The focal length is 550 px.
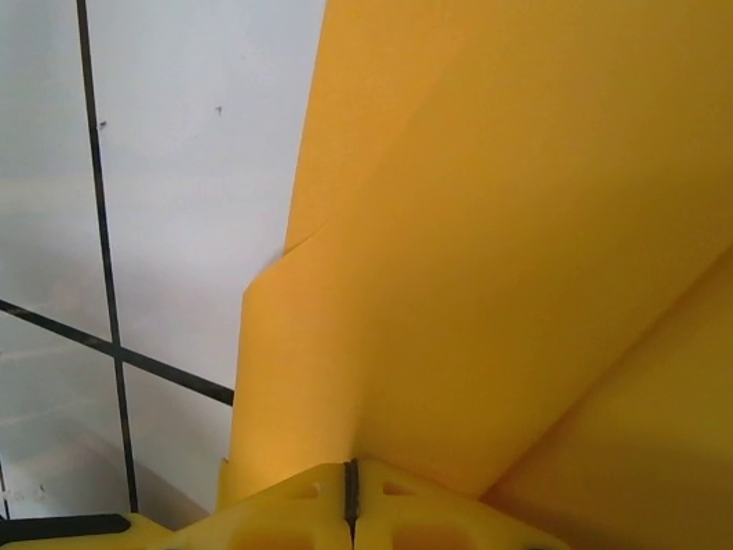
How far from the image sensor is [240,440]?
11.1 centimetres

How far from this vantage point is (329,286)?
0.090m

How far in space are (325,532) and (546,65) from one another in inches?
2.44

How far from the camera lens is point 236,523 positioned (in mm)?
68

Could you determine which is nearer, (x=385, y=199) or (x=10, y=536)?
(x=385, y=199)

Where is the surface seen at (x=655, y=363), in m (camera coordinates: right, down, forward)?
(0.034, 0.010, 0.065)

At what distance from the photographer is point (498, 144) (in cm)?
7.0

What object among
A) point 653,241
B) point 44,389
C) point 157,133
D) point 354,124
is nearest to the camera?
point 653,241

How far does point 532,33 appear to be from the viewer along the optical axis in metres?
0.065

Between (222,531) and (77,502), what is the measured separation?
0.134m

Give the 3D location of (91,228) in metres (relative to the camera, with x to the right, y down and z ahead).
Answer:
(-0.069, -0.012, 0.133)

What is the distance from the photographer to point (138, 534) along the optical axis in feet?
0.388

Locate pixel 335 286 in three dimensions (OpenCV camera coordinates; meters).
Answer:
(-0.005, 0.002, 0.089)

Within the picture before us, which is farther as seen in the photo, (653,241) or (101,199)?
(101,199)

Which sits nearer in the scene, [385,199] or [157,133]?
[385,199]

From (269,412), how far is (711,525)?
0.071 meters

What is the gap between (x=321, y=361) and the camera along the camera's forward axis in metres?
0.094

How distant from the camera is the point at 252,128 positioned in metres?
0.096

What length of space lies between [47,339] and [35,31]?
0.086 meters

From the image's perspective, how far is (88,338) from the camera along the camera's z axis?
144mm

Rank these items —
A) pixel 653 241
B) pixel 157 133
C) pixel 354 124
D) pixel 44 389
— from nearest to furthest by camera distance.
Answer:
1. pixel 653 241
2. pixel 354 124
3. pixel 157 133
4. pixel 44 389

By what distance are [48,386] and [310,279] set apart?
0.123 metres
